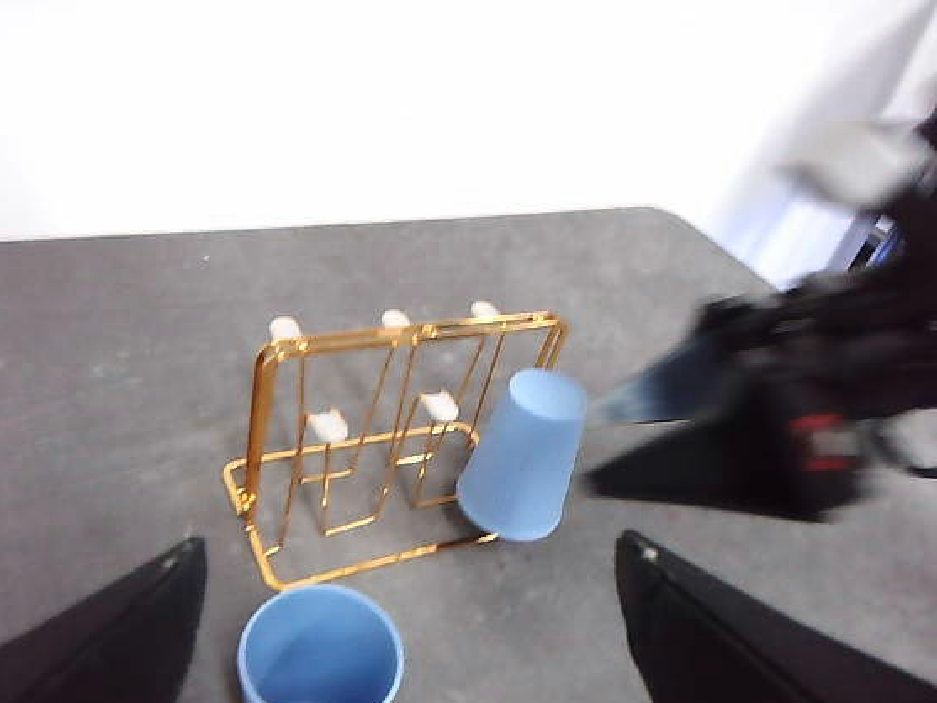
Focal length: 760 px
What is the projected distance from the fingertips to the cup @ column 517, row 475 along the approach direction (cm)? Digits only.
37.3
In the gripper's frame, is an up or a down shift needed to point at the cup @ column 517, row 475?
down
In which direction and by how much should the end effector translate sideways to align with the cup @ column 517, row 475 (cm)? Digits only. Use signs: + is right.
7.5
